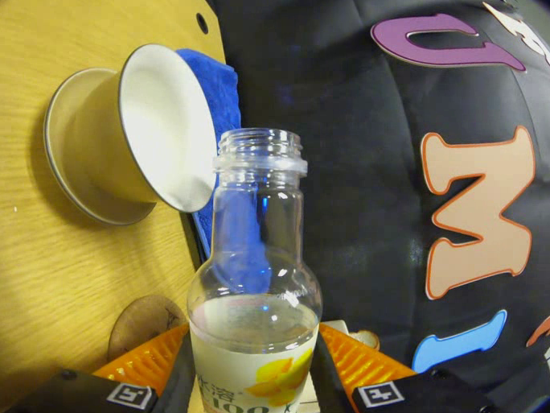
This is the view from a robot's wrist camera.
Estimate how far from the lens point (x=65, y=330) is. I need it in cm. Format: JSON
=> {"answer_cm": 9.1}
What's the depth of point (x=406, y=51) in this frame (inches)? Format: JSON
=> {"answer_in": 15.6}
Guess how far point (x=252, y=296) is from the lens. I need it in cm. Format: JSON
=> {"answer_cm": 8.6}
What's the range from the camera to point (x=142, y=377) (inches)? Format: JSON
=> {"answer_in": 2.7}
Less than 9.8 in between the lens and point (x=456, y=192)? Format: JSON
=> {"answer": false}
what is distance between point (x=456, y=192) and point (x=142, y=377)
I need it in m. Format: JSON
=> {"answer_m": 0.556}
